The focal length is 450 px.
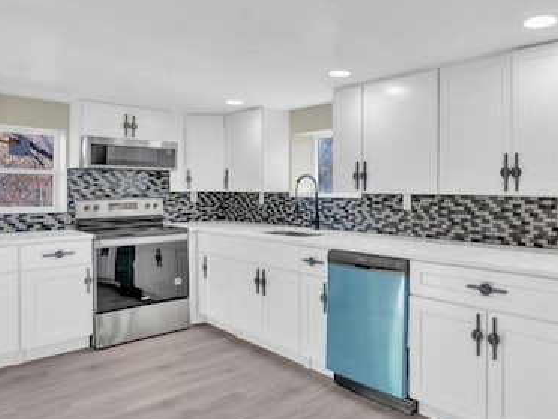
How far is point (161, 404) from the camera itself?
307cm

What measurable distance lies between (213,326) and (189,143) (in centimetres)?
192

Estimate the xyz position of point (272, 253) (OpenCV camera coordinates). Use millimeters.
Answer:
(-28, 341, 3688)

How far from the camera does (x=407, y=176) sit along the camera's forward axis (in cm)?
303

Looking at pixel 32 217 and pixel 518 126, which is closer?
pixel 518 126

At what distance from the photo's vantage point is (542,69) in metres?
2.21

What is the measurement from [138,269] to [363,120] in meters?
2.51

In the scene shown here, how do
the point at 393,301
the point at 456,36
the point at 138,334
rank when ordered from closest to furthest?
1. the point at 456,36
2. the point at 393,301
3. the point at 138,334

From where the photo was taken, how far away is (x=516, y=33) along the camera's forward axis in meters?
2.10

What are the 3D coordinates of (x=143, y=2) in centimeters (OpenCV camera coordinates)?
(-58, -91, 202)

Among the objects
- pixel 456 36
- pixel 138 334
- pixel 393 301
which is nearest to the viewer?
pixel 456 36

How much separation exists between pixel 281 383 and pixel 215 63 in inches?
87.8

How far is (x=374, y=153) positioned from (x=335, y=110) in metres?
0.57

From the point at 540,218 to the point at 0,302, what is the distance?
155 inches

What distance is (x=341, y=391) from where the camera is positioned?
308cm

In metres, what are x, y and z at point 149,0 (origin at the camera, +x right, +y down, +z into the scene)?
(-0.55, -0.91, 2.00)

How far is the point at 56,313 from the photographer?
13.3ft

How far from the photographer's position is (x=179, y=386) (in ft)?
10.9

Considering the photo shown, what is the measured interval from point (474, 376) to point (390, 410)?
0.68 metres

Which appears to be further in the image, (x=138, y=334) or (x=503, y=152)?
(x=138, y=334)

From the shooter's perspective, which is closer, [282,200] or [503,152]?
[503,152]

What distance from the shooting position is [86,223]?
4.72m

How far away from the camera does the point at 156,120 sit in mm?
4791
